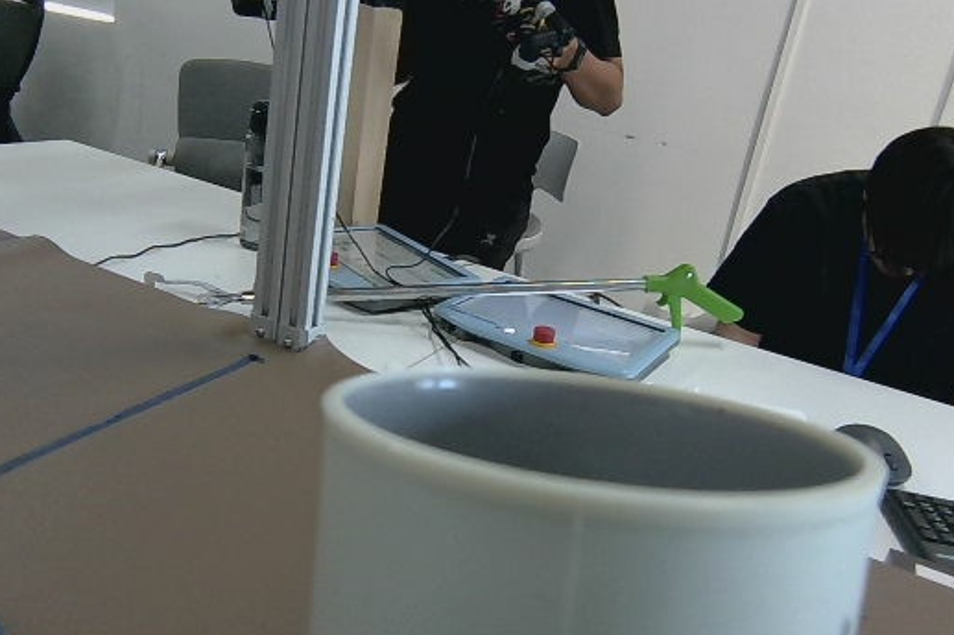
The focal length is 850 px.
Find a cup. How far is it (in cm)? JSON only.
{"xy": [578, 571], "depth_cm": 10.5}
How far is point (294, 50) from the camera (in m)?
0.697
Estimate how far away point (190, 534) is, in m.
0.528
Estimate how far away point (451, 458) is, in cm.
11.0
